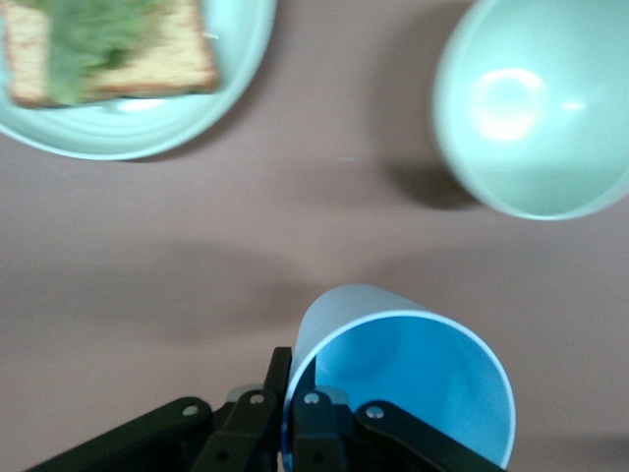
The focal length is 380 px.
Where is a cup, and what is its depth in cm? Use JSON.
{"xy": [378, 346], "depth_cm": 20.1}
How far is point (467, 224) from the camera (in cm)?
27.4
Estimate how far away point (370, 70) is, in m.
0.246
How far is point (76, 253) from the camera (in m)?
0.255
